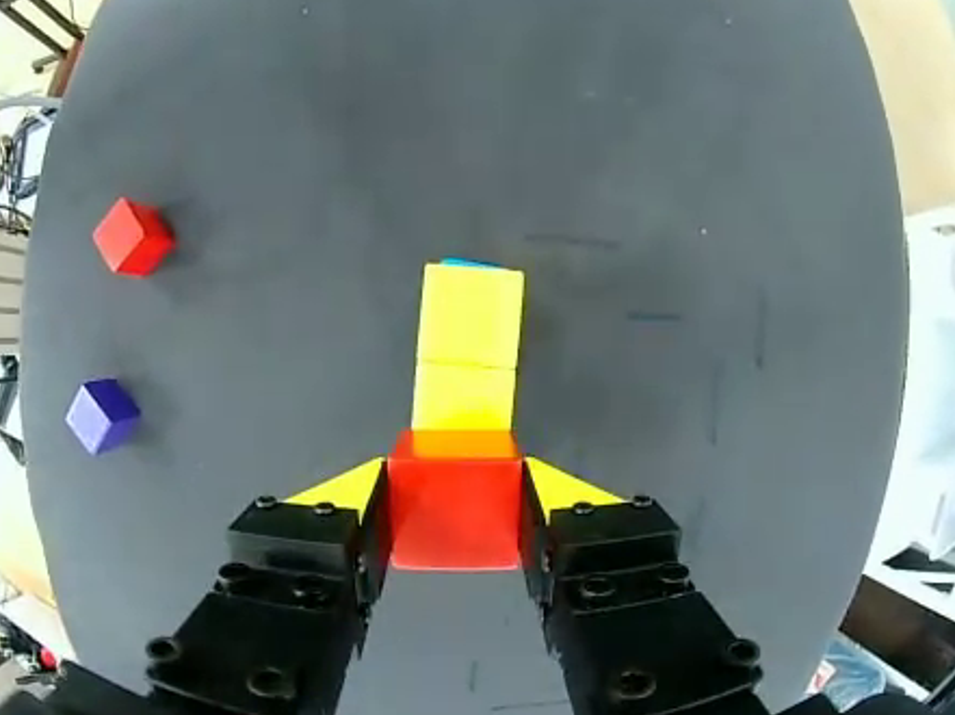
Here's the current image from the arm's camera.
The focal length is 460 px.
How far does the camera sit from the purple cube at (102,417) (cm)?
Answer:
17.9cm
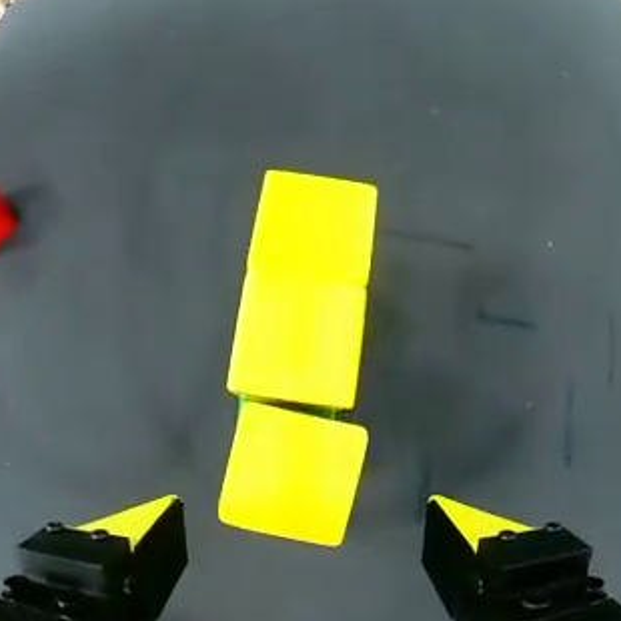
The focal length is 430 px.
How far does the camera sit from the yellow cube at (295,465) (cm)?
Answer:
9.5cm
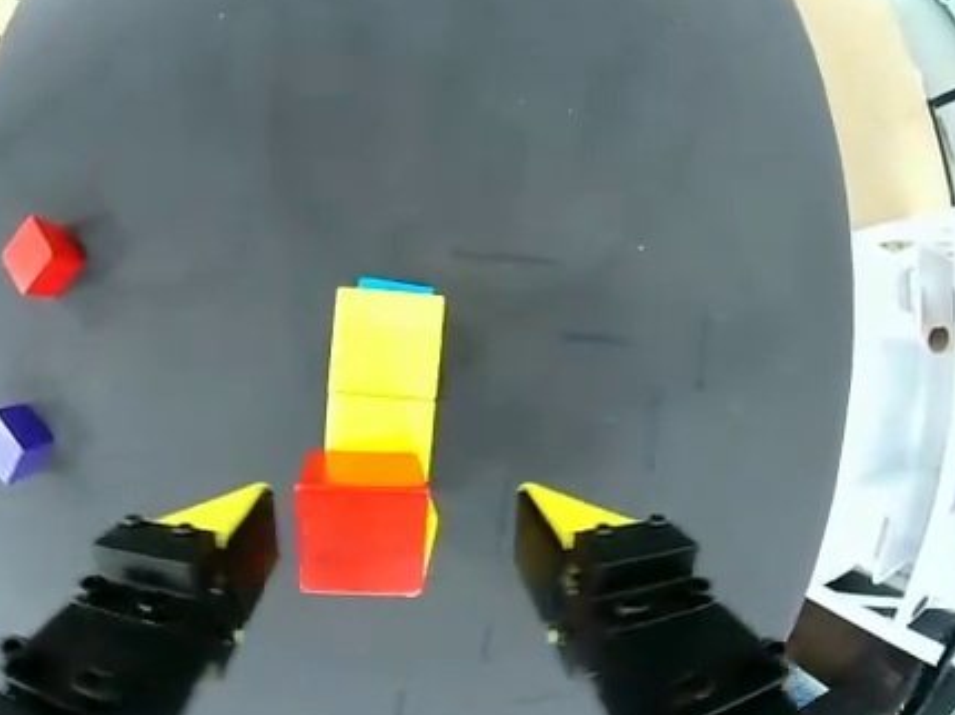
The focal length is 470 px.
How far does the camera sit from the purple cube at (21,427) (cm)?
Answer:
18.2cm
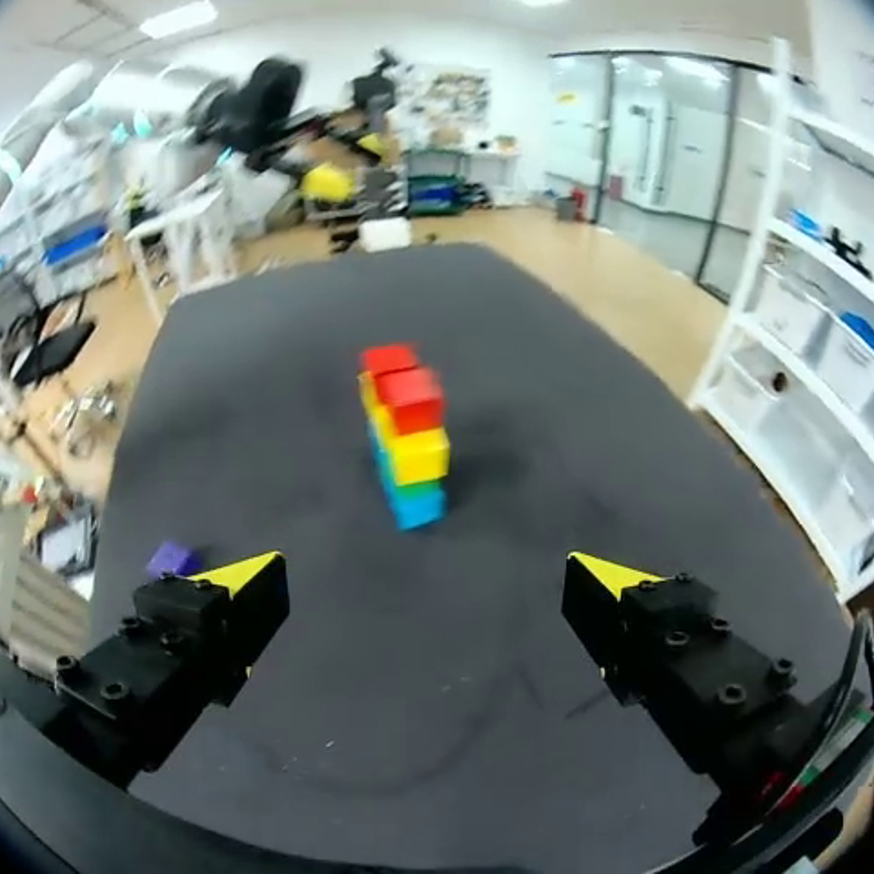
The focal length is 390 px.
How far does the camera sit from the purple cube at (170,559) (cm)?
Answer:
22.5cm
